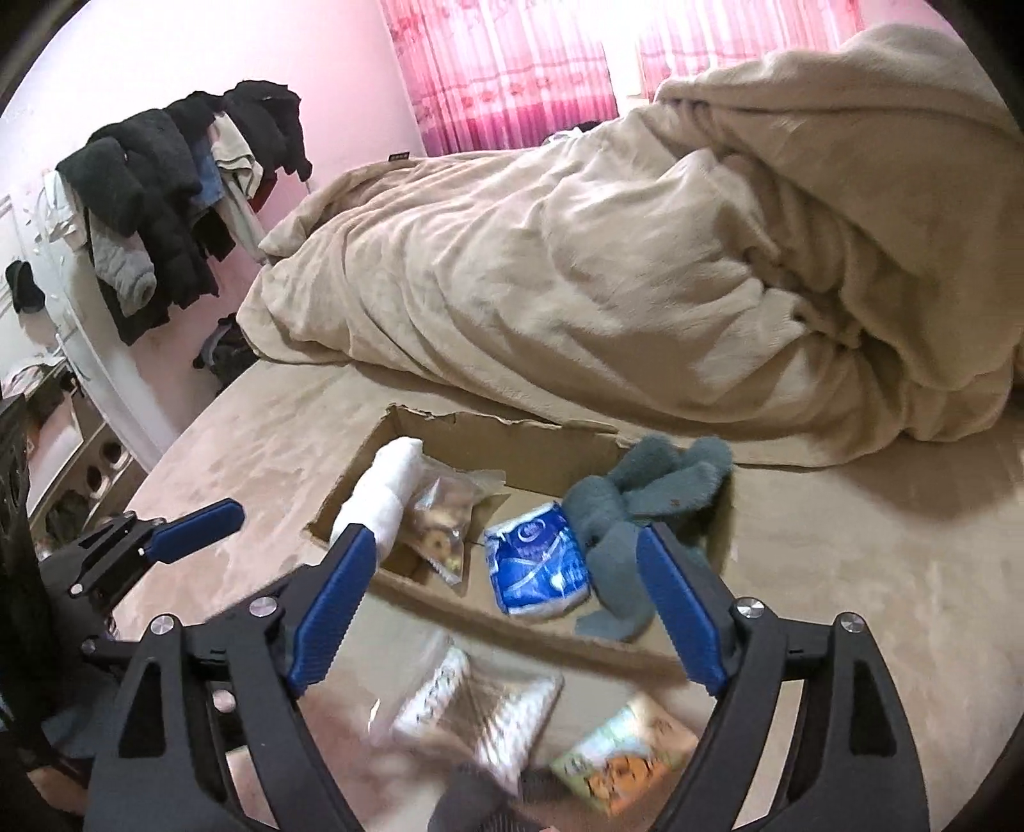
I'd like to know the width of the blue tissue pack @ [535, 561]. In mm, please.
59 mm
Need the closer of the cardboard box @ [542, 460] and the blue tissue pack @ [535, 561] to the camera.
the blue tissue pack
